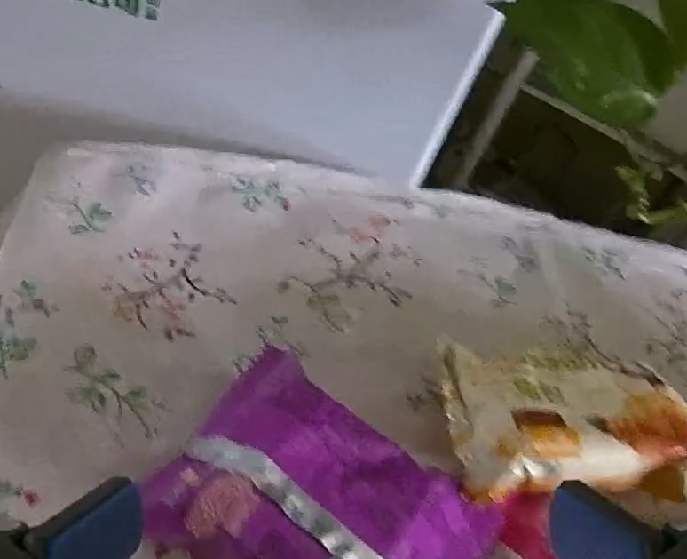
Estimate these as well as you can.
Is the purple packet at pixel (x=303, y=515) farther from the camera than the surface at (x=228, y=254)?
nope

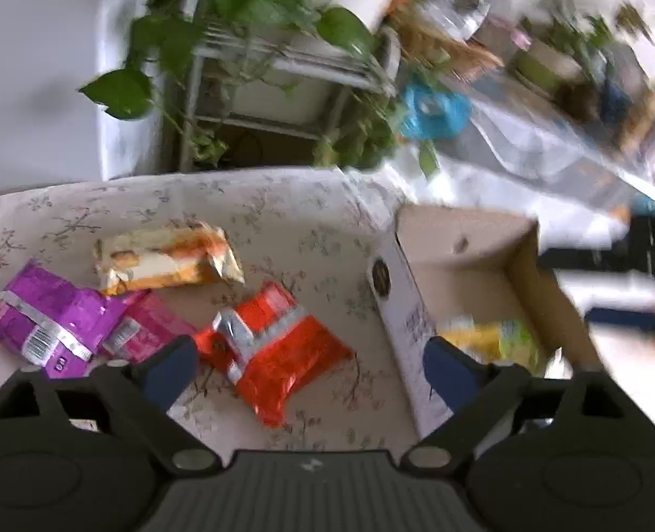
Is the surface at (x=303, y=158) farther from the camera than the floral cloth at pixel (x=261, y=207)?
yep

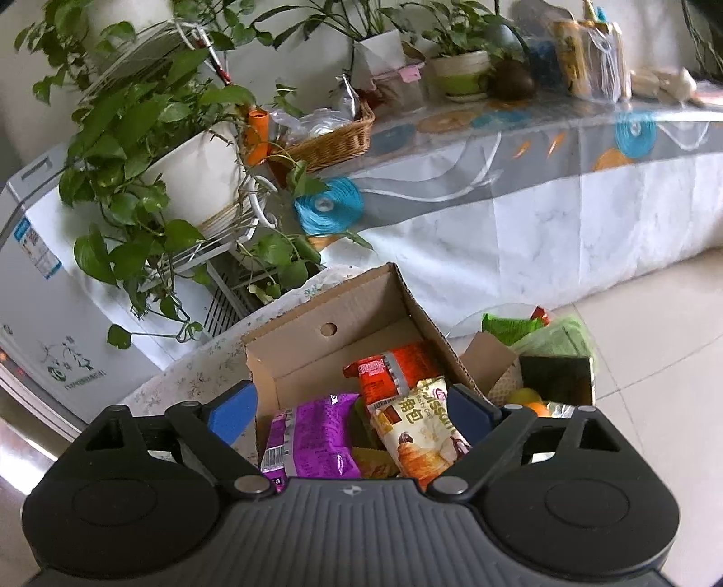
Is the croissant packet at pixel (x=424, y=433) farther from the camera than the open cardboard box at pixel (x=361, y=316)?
nope

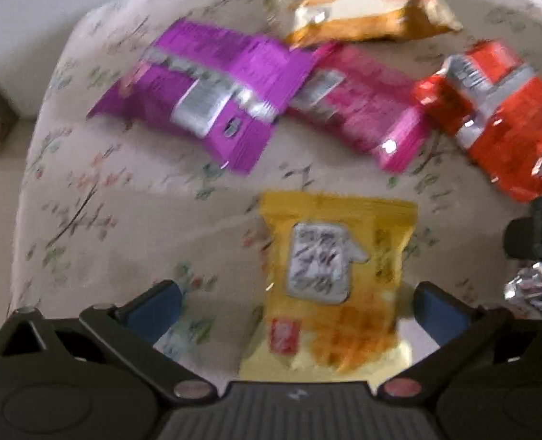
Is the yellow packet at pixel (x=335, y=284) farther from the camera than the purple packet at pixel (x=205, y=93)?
nope

